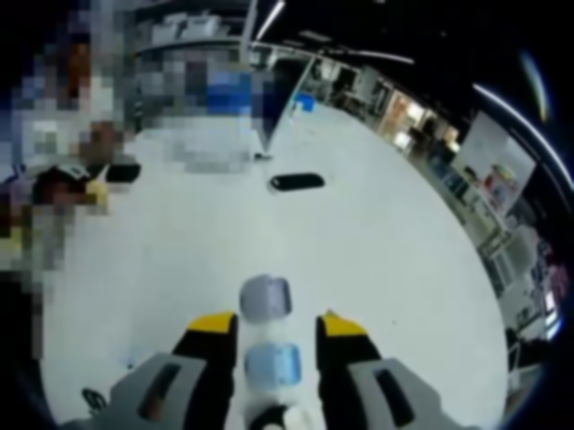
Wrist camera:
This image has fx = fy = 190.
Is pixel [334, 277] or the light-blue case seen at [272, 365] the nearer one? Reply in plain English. Looks like the light-blue case seen at [272, 365].
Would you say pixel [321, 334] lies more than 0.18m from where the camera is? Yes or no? no
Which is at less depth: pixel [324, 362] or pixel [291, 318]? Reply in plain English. Pixel [324, 362] sits closer.
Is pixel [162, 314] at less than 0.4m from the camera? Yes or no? yes
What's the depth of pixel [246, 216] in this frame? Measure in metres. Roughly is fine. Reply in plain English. 0.30m.
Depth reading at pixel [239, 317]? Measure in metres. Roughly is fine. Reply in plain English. Around 0.19m.
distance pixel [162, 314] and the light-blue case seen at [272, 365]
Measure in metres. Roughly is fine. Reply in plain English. Looks like 0.13m.
